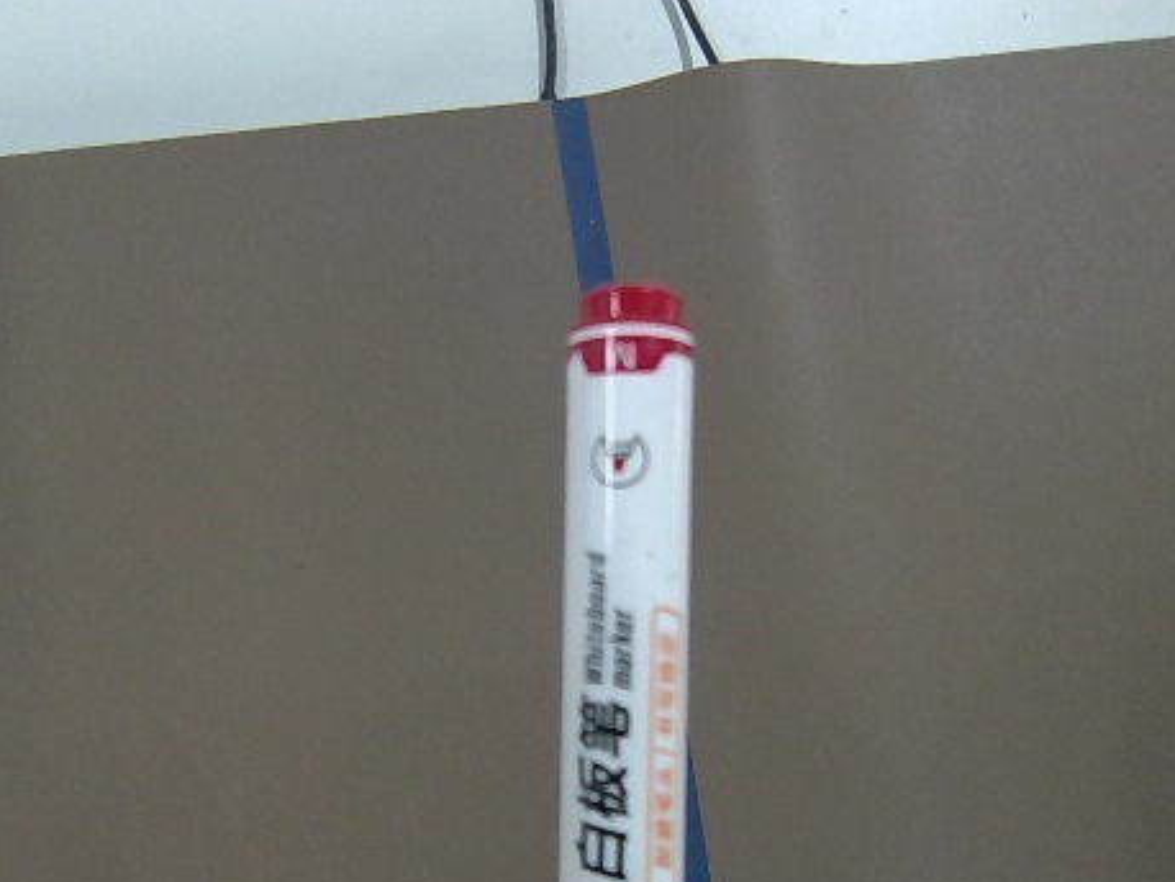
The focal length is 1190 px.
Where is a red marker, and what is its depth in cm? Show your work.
Position in the image: (632, 342)
Opposite edges: (563, 754), (684, 756)
Apparent size = √((684 - 563)² + (756 - 754)²) = 121 px
Physical size ≈ 1.2 cm
Distance = focal length × physical size / apparent size = 1190 × 1.2 / 121 = 11.8 cm
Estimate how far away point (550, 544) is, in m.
0.333
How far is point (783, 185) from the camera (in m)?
0.328
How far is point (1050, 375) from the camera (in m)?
0.333
